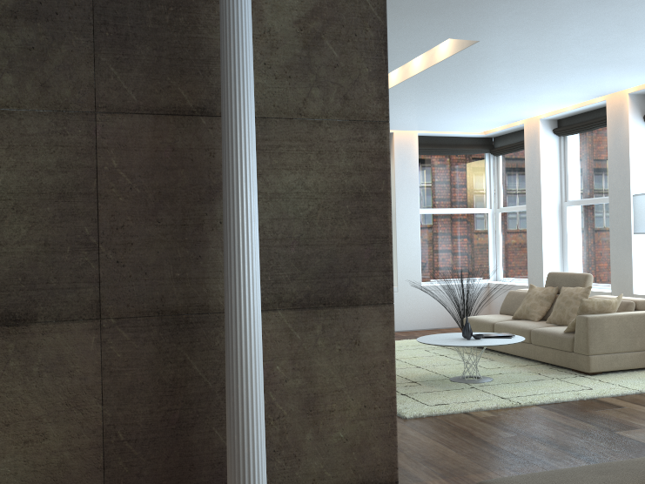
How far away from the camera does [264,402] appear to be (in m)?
4.03

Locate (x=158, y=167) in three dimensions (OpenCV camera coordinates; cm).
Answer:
(-81, -37, 388)

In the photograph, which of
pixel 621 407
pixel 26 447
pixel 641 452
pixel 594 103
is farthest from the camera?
pixel 594 103

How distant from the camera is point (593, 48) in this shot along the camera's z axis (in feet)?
21.8

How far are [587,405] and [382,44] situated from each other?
3.51 metres

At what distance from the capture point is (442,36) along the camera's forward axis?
620 cm

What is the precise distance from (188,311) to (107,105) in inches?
42.7

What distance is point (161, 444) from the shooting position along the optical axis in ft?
12.7

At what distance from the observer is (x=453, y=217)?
480 inches

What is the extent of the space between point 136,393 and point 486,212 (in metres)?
9.32

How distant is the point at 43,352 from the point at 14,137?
3.35 ft

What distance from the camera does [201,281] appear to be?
394 cm

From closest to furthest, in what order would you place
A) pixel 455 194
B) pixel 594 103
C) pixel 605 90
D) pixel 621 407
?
pixel 621 407, pixel 605 90, pixel 594 103, pixel 455 194

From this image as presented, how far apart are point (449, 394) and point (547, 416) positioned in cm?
105

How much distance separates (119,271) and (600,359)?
5.14m

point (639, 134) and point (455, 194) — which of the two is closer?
point (639, 134)

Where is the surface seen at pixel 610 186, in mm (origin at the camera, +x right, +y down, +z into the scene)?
(3461, -664, 9124)

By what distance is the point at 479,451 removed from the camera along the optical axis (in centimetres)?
486

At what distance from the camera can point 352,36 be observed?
13.8 ft

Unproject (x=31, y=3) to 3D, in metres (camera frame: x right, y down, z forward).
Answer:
(-1.37, -1.13, 3.72)

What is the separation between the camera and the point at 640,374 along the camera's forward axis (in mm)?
7253

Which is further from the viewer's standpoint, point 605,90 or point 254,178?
point 605,90

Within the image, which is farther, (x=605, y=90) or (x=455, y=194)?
(x=455, y=194)
